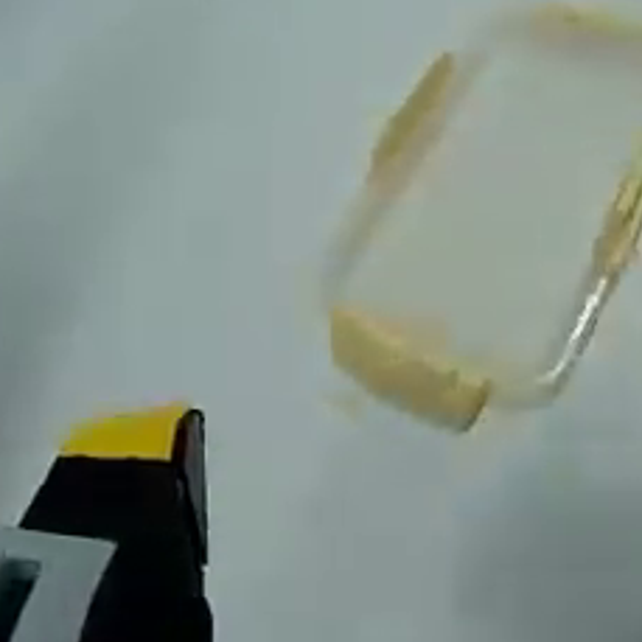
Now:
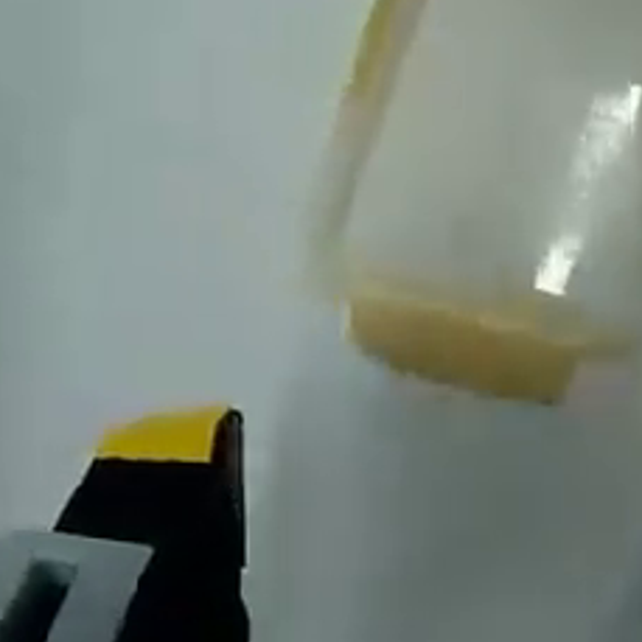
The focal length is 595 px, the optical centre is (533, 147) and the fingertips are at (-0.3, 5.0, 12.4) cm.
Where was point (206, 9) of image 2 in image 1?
[286, 103]
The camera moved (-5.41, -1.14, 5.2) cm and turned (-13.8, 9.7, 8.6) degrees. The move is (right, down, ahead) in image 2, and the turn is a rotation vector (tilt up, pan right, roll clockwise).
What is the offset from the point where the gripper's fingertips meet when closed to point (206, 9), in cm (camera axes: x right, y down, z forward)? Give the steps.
Same point in image 1: (286, 103)
Lens distortion: too large to triangulate
Depth by eye ≈ 20.4 cm
Right of the camera ≈ -12.9 cm
Down from the camera ≈ -5.4 cm
From the fingertips = (right, down, depth) - fingertips = (-12.9, -5.4, 20.4) - (-0.3, 5.0, 12.4) = (-12.6, -10.4, 8.0) cm
Is that point where the fingertips would close? no
